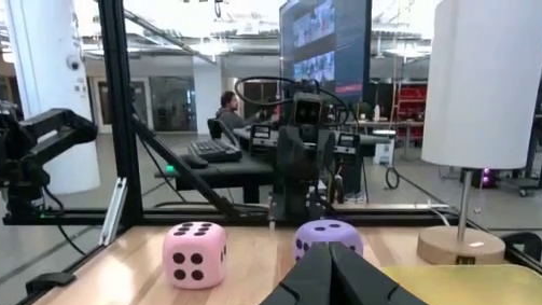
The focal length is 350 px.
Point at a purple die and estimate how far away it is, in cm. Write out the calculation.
Position in the image: (321, 231)
Endpoints: (294, 241), (360, 235)
Apparent span = √((360 − 294)² + (241 − 235)²) = 66 px
Physical span ≈ 9.8 cm
Distance from the camera = focal length × physical span / apparent span = 350 × 9.8 / 66 = 52.0 cm
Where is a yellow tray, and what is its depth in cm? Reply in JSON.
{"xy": [494, 296], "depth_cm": 43.1}
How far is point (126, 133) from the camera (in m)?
0.736
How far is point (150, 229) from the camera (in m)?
0.748
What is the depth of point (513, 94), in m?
0.485
